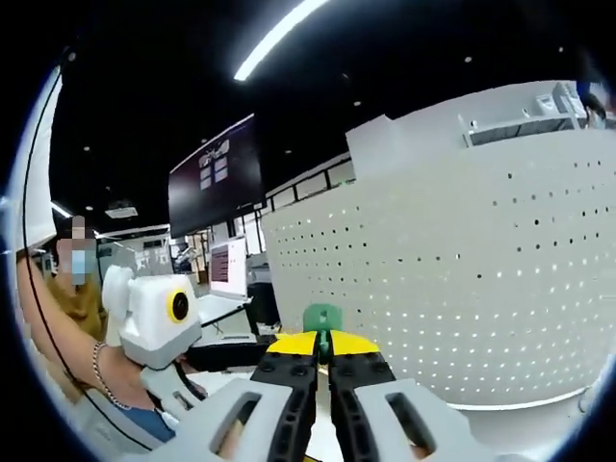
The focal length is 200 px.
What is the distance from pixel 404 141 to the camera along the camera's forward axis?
2.428m

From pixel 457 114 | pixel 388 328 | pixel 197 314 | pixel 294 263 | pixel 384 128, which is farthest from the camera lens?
pixel 384 128

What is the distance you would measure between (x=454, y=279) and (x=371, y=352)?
0.593 feet

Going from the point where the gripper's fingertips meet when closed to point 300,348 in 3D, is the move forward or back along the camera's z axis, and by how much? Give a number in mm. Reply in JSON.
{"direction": "back", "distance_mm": 45}

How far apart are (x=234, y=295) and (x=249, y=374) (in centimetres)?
38.7

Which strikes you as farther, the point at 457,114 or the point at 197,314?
the point at 457,114

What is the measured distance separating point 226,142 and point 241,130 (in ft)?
0.248

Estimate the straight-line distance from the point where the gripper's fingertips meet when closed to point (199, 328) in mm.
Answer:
130

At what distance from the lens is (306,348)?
83 mm

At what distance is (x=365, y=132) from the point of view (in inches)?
106.46

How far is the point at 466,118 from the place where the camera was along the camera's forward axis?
1754 mm

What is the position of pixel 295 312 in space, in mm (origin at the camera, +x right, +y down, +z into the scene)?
(-53, 165, 421)

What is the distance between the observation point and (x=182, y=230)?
0.758 meters

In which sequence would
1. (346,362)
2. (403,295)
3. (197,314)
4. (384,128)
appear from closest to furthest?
1. (346,362)
2. (197,314)
3. (403,295)
4. (384,128)

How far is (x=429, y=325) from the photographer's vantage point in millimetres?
222

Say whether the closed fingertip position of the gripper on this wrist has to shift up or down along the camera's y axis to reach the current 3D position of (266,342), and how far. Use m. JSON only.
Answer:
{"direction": "down", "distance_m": 0.049}

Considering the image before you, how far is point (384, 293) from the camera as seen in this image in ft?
0.878

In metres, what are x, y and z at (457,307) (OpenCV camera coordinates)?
(0.167, 0.086, 0.195)

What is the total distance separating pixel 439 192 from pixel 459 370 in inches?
9.59

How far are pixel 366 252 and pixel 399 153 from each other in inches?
103.44

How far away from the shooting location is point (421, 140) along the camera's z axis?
7.428 ft

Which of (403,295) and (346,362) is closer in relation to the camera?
(346,362)

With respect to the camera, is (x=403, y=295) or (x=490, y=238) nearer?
(x=490, y=238)

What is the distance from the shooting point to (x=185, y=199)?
29.20 inches

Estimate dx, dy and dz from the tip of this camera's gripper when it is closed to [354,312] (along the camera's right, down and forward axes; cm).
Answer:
(4.4, 6.6, 18.1)

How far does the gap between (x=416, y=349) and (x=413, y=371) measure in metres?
0.044

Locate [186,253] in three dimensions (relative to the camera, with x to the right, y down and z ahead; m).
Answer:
(-3.094, 0.394, 3.967)
